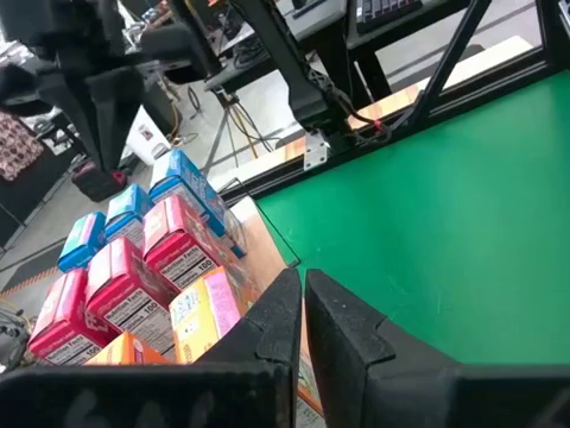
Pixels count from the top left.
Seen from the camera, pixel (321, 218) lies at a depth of 66 cm.
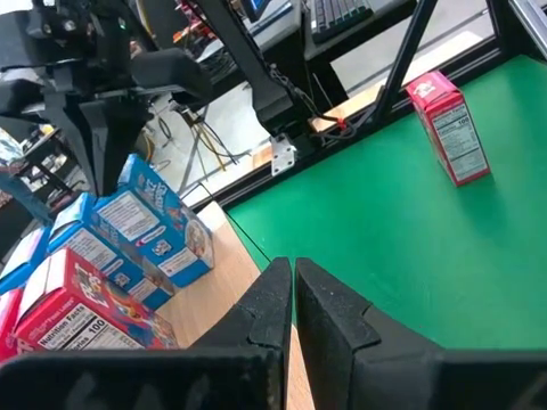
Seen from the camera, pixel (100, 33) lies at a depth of 27 cm.
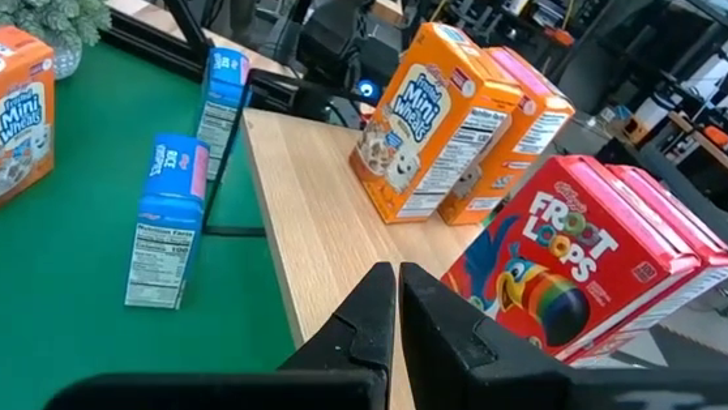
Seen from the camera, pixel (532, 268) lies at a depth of 21 cm.
